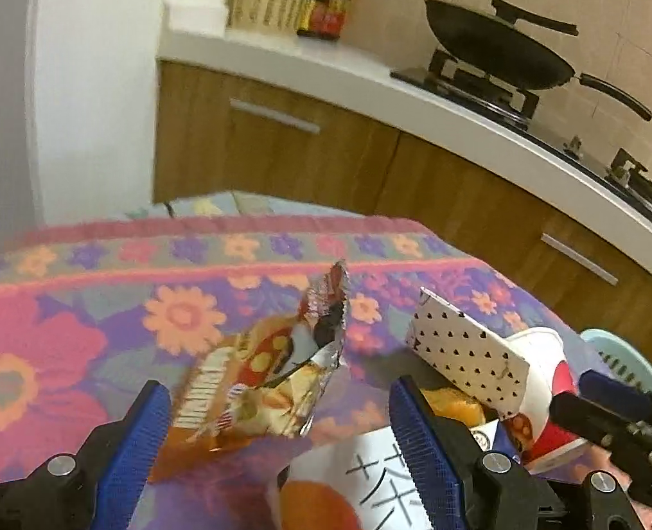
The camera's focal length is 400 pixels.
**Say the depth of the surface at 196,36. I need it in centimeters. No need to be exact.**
Approximately 50 cm.

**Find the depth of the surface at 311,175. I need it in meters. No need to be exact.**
Approximately 0.56 m.

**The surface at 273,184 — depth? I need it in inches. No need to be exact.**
Approximately 23 in.

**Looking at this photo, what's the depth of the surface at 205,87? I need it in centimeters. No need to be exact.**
Approximately 54 cm.

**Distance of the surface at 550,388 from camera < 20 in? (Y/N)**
Y.

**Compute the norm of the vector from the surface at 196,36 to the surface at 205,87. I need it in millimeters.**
Approximately 83 mm.

